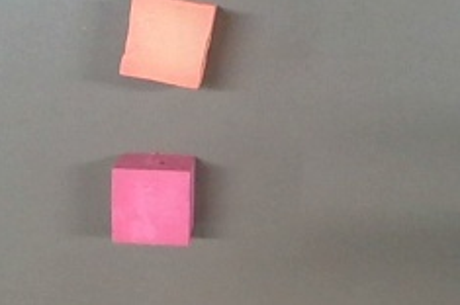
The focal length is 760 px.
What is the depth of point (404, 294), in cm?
63.8
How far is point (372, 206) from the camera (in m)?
0.625
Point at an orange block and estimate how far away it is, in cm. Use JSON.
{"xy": [169, 28], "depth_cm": 55.0}
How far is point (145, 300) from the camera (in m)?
0.654
